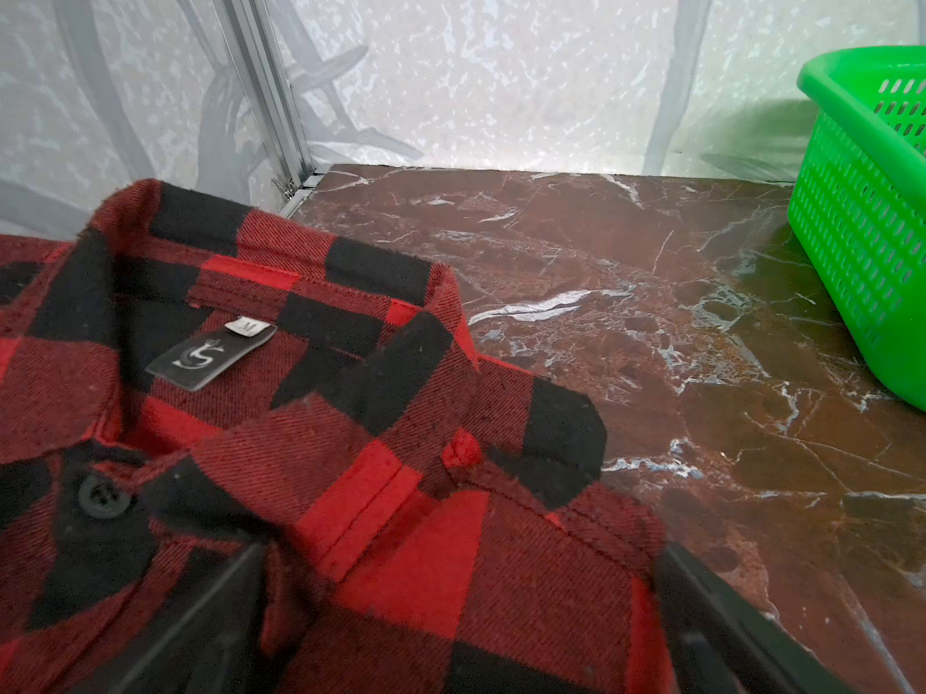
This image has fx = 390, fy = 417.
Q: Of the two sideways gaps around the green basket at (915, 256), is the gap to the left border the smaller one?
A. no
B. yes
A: A.
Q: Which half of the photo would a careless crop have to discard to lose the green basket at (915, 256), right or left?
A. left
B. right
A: B.
